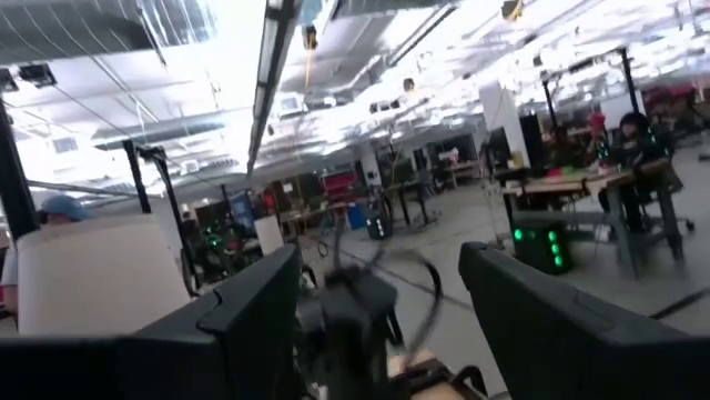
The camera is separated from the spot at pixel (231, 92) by 427.4 centimeters.
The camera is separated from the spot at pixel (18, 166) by 66.1 centimeters.
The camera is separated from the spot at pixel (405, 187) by 574.8 centimeters.
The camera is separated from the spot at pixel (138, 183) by 205.8 centimeters.
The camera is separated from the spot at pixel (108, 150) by 435.7 centimeters.
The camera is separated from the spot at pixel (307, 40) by 332.5 centimeters.
